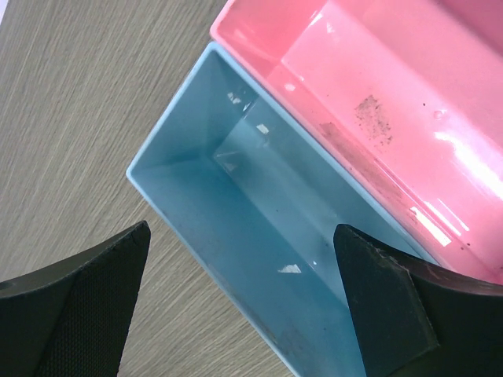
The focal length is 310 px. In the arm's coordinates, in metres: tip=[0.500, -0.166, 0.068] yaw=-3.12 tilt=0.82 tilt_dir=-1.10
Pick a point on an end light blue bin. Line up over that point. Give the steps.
End light blue bin: at (252, 194)
Where the gripper would land: (275, 210)
Error right in the image ≈ -0.015 m
Error up in the image ≈ 0.008 m
Image right, in the arm's axes = (cos(yaw), sin(yaw)) = (cos(-3.12), sin(-3.12)) = (-1.000, -0.022)
Image up, in the arm's axes = (-sin(yaw), cos(yaw)) = (0.022, -1.000)
Move = error right × image right + error up × image up = -0.015 × (-1.000, -0.022) + 0.008 × (0.022, -1.000) = (0.015, -0.008) m
New position = tip + move = (0.500, -0.166) + (0.015, -0.008) = (0.515, -0.174) m
Distance to move = √(0.015² + (-0.008)²) = 0.017 m
Lined up already (within 0.02 m)? 0.017 < 0.02, so yes
